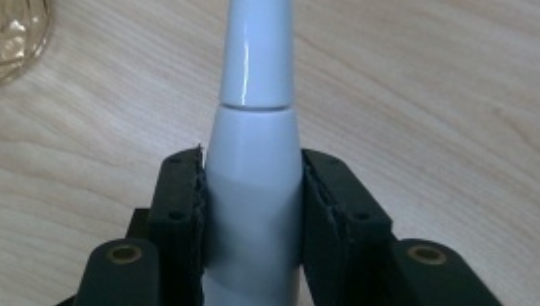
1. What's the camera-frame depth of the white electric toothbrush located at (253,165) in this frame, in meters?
Estimated at 0.088m.
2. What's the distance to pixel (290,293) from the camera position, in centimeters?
Roughly 9.8cm from the viewpoint.
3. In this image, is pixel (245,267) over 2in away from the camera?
yes
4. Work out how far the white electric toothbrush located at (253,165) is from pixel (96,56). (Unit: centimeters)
My estimate is 13.3cm.
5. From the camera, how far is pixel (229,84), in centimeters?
About 8.9cm from the camera.
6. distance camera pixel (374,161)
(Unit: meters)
That's 0.187m.
